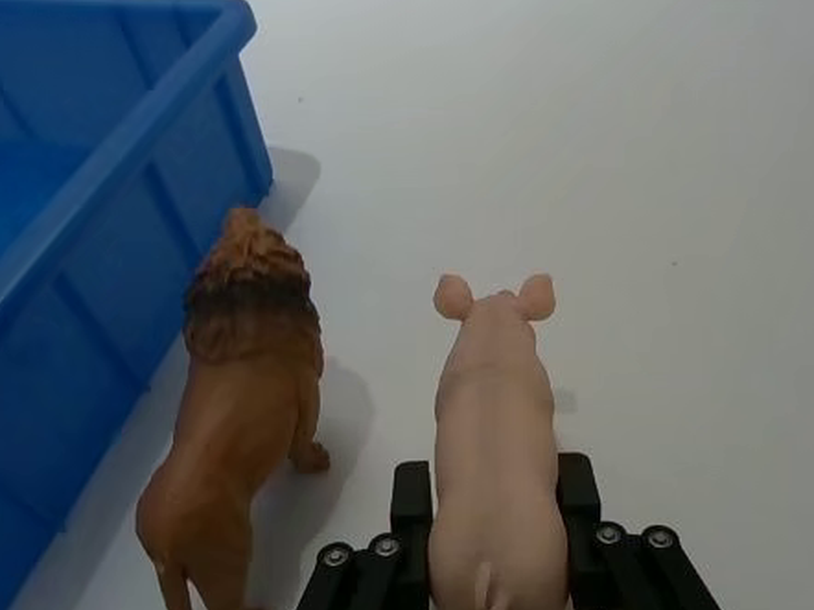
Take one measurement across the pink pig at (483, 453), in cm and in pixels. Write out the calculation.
True size ≈ 2.7 cm
Edges: (435, 453), (557, 453)
Size in the image = 557 − 435 = 122 px
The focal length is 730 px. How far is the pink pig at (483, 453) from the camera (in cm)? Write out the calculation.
Depth = focal length × true size ÷ size in the image = 730 × 2.7 ÷ 122 = 16.2 cm
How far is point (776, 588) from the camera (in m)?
0.182
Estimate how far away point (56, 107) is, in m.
0.296
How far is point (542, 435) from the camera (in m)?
0.161
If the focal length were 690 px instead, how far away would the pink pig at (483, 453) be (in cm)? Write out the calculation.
Depth = focal length × true size ÷ size in the image = 690 × 2.7 ÷ 122 = 15.3 cm
